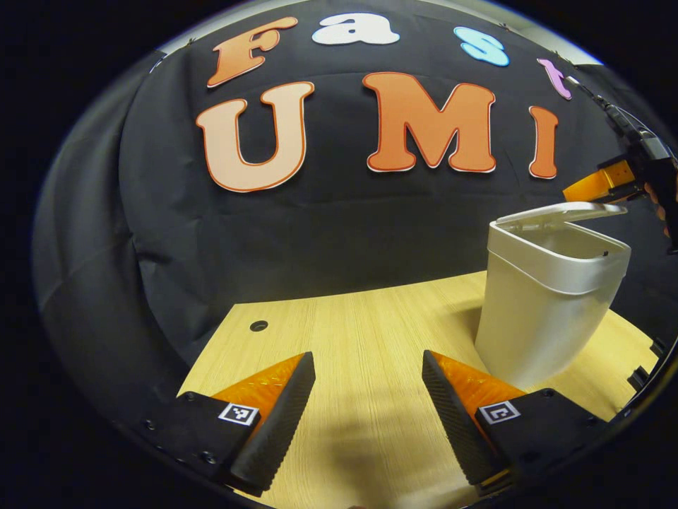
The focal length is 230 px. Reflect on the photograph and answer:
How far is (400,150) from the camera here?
1.448ft

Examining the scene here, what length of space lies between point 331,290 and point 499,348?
43.8cm

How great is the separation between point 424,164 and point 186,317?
2.548ft

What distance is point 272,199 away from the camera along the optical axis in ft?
1.590

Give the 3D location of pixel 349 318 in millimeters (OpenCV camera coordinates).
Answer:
(23, 179, 539)

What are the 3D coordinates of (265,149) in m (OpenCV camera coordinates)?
(-0.166, -0.255, 0.424)

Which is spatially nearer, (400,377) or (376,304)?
(400,377)

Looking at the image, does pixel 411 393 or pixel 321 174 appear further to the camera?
pixel 321 174

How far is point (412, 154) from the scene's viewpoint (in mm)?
445

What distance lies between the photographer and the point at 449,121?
1.317 feet

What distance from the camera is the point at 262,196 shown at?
0.480m

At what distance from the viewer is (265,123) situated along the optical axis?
396mm

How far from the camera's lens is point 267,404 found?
0.074 meters

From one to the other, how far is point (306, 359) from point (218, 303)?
1.935ft

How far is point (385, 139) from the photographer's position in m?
0.429

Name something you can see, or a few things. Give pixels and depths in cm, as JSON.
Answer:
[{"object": "wooden table", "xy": [352, 339], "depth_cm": 47.8}, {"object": "bin", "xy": [546, 311], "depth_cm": 17.4}]

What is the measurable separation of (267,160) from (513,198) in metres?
0.626

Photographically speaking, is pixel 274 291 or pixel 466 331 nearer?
pixel 466 331
